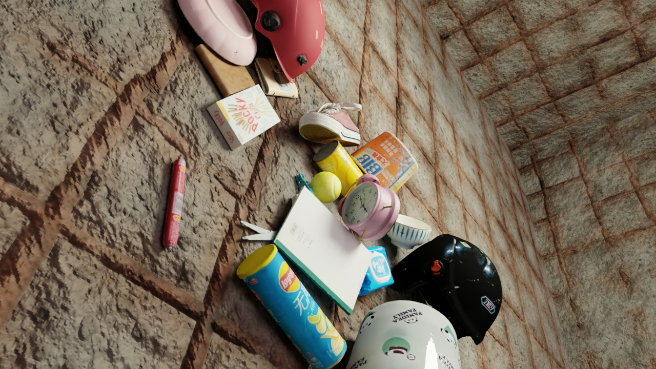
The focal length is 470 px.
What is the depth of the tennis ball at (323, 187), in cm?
96.4
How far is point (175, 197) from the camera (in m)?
0.65
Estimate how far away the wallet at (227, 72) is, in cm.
88.2
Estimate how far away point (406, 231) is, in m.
1.15
